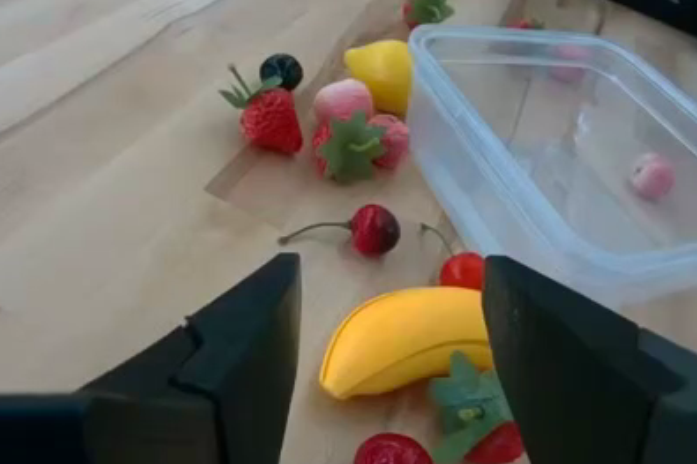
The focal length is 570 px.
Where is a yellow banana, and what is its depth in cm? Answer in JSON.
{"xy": [394, 341], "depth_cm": 20.2}
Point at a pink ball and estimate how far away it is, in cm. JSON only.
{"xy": [652, 172], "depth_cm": 32.3}
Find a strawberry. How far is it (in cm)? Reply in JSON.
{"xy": [269, 120], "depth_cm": 27.5}
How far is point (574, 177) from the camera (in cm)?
31.0
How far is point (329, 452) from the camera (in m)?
0.183
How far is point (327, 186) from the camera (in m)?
0.263
